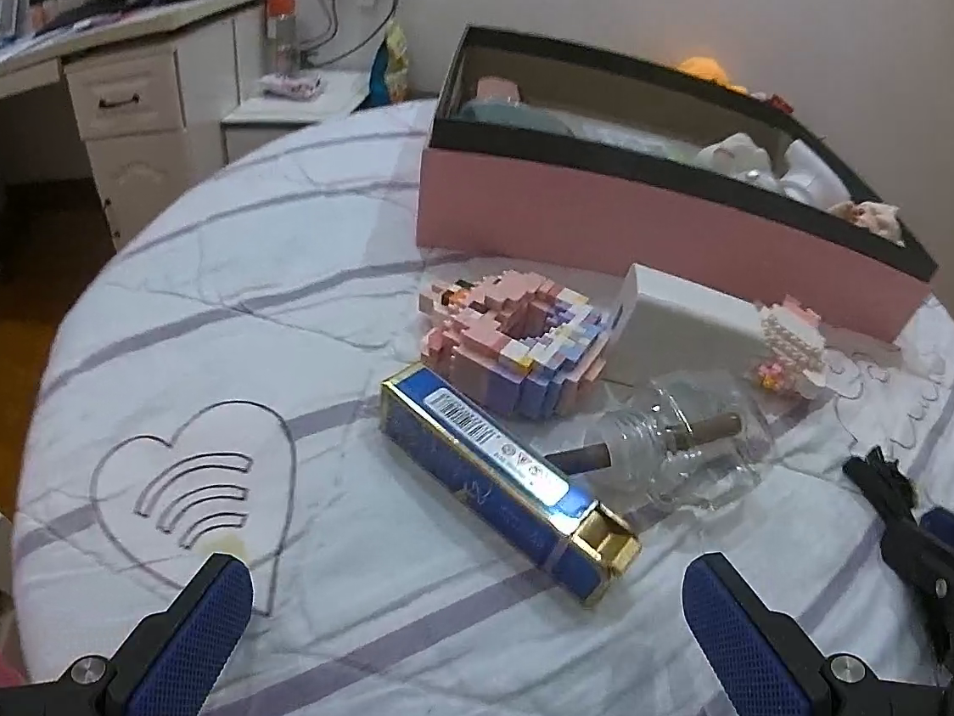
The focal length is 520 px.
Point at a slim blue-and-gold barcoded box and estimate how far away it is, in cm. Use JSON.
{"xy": [514, 490], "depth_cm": 12.3}
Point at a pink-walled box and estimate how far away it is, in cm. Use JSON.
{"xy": [580, 175], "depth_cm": 18.4}
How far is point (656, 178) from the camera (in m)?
0.182
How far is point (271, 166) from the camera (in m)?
0.245
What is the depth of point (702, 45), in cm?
100.8
